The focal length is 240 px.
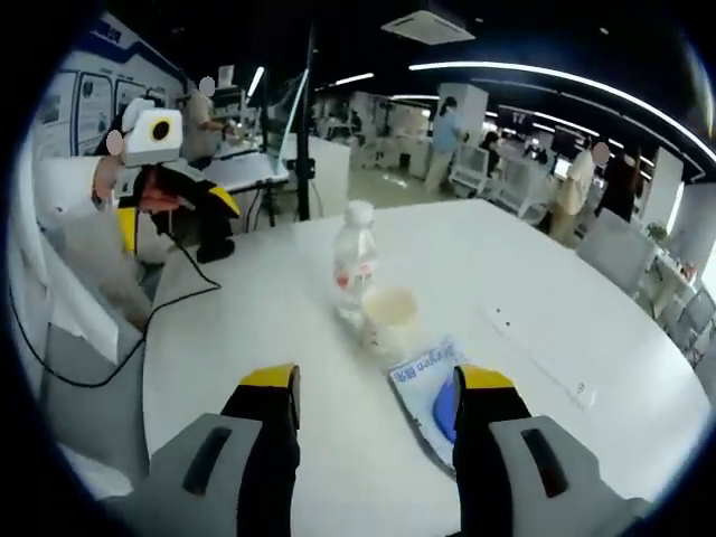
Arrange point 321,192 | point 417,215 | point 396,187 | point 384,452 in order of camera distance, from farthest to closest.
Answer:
point 396,187
point 321,192
point 417,215
point 384,452

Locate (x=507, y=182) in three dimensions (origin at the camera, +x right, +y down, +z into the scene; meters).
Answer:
(1.825, -1.041, 2.664)

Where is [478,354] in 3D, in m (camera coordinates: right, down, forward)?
(0.163, 0.142, 0.313)

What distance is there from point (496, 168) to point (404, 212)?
257.6 cm

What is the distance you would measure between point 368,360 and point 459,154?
9.996 feet

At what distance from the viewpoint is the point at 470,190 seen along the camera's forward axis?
8.896ft

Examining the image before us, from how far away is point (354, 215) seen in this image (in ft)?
0.89

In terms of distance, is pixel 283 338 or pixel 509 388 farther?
pixel 283 338

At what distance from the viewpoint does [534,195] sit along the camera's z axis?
2007 mm

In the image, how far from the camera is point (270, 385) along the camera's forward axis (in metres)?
0.08

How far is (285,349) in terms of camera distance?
0.979 ft

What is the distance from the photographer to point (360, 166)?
4500 millimetres

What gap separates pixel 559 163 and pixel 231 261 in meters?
3.42

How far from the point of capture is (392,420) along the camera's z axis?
0.23 m

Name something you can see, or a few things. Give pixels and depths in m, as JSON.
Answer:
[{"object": "cup", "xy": [388, 311], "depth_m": 0.274}, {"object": "desk", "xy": [223, 347], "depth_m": 0.280}, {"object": "packet", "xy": [427, 386], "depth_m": 0.262}, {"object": "bottle", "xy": [355, 263], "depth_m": 0.293}]

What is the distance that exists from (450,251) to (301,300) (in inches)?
14.49

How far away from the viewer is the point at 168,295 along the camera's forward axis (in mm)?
335

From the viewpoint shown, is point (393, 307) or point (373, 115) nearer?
point (393, 307)
